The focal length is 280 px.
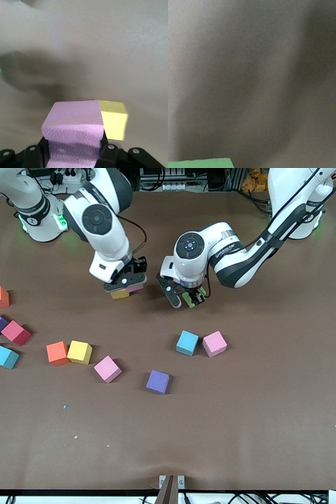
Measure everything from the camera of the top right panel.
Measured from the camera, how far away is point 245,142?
0.23 meters

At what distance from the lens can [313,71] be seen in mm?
231

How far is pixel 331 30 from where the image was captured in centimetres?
22.9

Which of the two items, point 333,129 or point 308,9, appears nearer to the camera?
point 308,9

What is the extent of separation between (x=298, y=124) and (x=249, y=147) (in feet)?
0.14

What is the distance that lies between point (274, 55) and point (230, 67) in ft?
0.11

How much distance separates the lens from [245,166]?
8.98 inches

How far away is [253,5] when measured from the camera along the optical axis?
0.21 meters

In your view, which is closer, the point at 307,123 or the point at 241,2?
the point at 241,2

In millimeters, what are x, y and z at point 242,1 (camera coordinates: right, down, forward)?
(-7, -58, 210)

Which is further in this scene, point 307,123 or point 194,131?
point 307,123

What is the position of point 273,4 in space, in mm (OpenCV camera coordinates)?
(14, -57, 215)

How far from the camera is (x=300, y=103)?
0.23 metres

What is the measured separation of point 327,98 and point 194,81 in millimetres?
107

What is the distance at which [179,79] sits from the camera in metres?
0.21

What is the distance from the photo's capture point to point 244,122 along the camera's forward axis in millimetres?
223

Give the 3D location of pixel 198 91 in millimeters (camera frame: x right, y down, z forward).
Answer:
(-41, 6, 210)

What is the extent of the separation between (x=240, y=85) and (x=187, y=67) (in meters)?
0.04

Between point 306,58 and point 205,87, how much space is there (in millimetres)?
81

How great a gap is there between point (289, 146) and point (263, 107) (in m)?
0.04

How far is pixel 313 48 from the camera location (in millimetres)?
228
